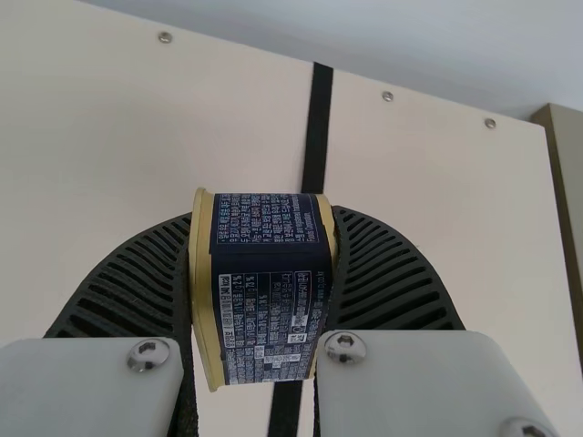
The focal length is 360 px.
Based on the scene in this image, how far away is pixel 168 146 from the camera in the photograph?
343 millimetres

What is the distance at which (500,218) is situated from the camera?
404mm

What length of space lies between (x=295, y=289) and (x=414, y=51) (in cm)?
42.7

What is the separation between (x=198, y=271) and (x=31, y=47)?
0.38 meters

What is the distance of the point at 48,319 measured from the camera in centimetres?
27.6

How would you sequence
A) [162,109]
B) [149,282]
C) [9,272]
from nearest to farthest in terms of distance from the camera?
1. [149,282]
2. [9,272]
3. [162,109]

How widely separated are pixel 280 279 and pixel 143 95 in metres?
0.32

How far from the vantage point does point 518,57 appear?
16.90 inches

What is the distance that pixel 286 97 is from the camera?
1.282ft

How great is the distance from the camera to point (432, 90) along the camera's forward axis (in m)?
0.48

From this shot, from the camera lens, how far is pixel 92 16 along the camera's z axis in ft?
1.21

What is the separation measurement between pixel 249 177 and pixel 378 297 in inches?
11.08

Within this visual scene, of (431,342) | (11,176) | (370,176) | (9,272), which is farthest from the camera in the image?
(370,176)

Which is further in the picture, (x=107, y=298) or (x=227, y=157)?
(x=227, y=157)

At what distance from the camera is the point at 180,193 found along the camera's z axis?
332mm

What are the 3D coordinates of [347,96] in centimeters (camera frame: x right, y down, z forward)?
(6.3, -13.9, 40.9)

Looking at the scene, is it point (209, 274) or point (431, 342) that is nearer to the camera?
point (431, 342)

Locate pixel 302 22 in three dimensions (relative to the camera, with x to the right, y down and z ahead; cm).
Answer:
(1.2, -23.0, 41.6)

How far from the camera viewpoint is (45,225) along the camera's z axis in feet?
0.97

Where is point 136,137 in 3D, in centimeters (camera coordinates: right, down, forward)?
(-14.9, -7.6, 33.9)

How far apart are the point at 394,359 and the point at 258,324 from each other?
0.06 metres
